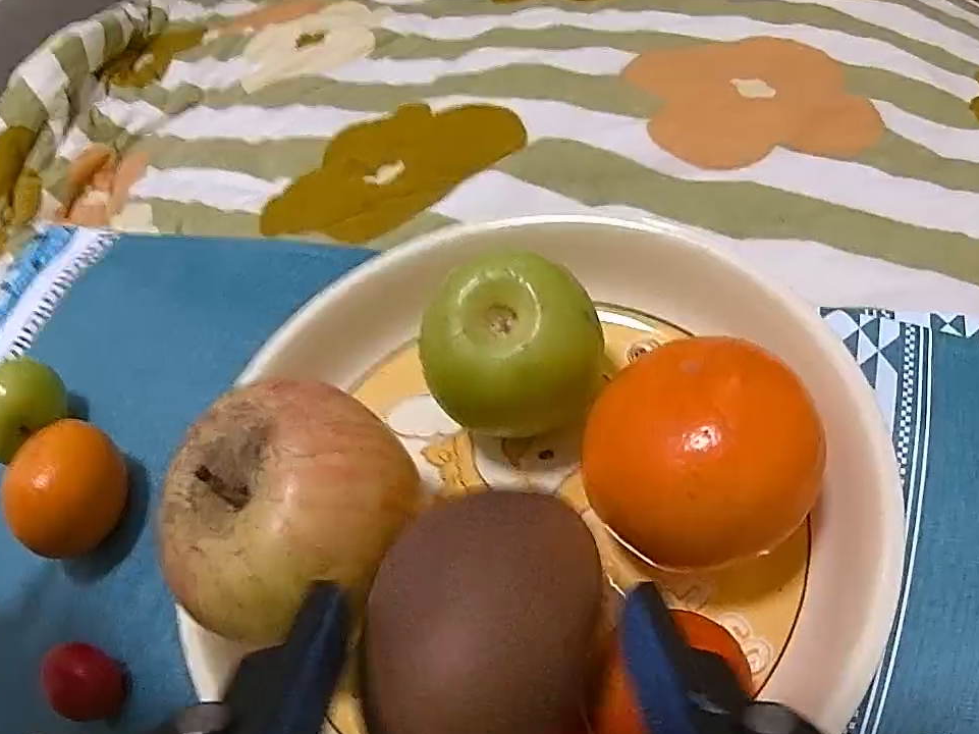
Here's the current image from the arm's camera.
the green apple @ (509, 345) width estimate = 4.9 centimetres
estimated depth of the plate = 13.9 centimetres
measured distance the plate @ (810, 611) to the green apple @ (509, 345) = 10.3 centimetres
